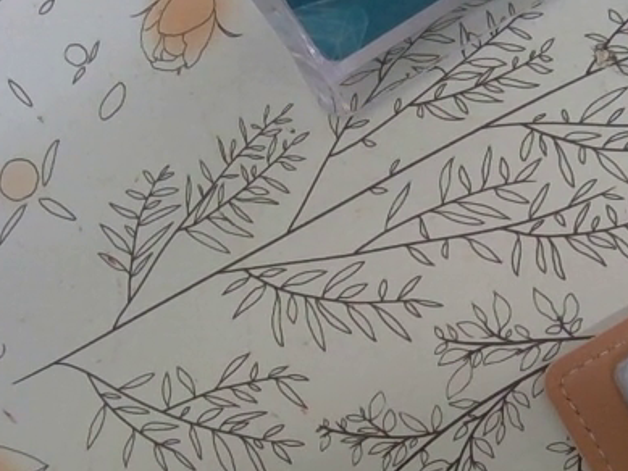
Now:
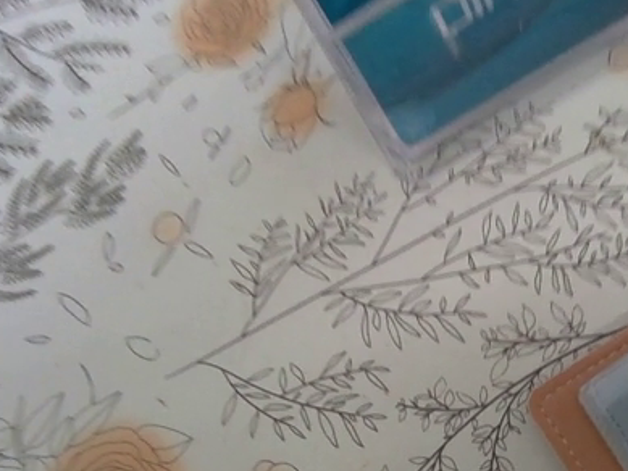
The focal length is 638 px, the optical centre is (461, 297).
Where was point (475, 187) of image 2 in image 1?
[430, 124]
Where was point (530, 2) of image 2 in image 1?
out of view
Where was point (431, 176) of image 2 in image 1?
[370, 108]
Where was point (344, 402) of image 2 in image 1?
[247, 422]
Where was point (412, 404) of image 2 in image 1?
[339, 427]
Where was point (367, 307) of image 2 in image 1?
[279, 291]
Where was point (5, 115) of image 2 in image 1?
out of view
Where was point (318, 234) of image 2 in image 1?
[216, 189]
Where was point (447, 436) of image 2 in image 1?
out of view
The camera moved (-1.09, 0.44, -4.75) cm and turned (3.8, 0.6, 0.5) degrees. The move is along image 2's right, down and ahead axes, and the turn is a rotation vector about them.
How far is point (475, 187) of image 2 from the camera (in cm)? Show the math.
In image 1: (430, 124)
Lens distortion: small
Without the rotation = (430, 124) rotated by (-3.8, -0.6, -0.5) degrees = (423, 169)
Disparity in x = 423 - 475 = -52 px
Pixels from centre = 423 - 461 = -38 px
Depth = (focal length * move right - pixels from centre * move ahead) / disparity = (638 * (-1.09) - (-38) * (-4.75)) / (-52) = (-695.42 - 180.5) / (-52) = -875.92 / (-52) = 16.8 cm
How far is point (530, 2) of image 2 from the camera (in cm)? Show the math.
In image 1: out of view, so can't triangulate
Depth by eye ≈ 14.9 cm
